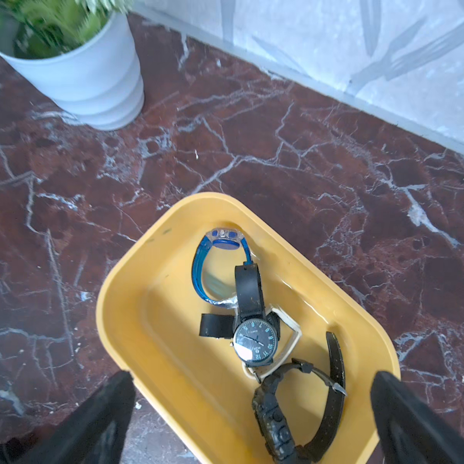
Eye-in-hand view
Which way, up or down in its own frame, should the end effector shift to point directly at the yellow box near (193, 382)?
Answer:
Down.
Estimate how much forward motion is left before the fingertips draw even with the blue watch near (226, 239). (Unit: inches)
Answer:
About 7.0 inches.
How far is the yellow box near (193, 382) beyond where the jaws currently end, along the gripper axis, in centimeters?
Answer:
About 10.9 centimeters.
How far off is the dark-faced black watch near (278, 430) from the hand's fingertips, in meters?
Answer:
About 0.149 meters.
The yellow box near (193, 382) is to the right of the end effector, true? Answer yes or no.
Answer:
No.
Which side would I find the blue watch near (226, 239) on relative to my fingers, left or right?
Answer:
Left.
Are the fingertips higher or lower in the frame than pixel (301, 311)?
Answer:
Lower.
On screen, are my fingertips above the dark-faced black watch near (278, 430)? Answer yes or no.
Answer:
Yes.
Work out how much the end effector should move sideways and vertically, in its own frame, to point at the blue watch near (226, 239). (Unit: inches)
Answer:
Left 1.0 inches and down 1.5 inches.
